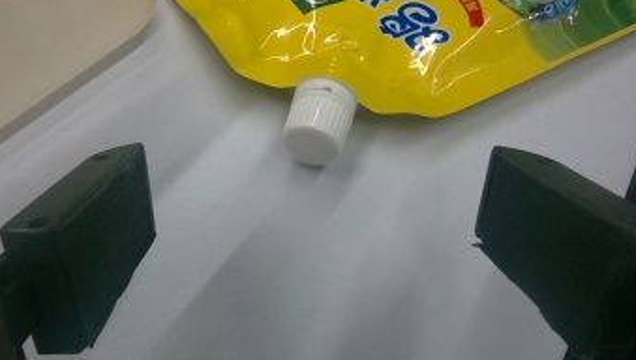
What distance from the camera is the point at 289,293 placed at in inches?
4.56

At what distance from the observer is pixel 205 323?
0.357 ft

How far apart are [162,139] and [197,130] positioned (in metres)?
0.01

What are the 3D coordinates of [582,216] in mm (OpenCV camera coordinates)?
(44, 6, 71)

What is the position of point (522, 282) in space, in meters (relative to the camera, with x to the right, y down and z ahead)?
(0.041, 0.021, 0.085)

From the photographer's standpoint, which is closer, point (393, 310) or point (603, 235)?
point (603, 235)

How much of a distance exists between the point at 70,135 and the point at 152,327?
0.07 meters

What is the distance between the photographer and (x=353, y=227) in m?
0.13

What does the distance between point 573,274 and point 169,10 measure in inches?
6.80

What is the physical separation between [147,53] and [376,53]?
0.295ft

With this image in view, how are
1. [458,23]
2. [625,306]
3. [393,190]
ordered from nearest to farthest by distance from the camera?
1. [625,306]
2. [393,190]
3. [458,23]

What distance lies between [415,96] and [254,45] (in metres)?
0.06

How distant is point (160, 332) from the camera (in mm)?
106

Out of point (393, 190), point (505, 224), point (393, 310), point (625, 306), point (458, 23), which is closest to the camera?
point (625, 306)

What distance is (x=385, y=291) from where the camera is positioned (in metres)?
0.12

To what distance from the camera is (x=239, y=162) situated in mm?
137

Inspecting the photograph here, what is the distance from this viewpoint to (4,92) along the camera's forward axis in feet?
0.40

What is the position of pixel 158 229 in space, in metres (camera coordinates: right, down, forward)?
(-0.049, 0.015, 0.122)

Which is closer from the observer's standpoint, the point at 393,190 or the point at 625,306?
the point at 625,306

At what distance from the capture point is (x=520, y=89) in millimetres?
166

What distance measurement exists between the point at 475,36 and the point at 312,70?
0.06m

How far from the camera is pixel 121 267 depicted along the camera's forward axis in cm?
8.0

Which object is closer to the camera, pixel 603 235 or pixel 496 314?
pixel 603 235
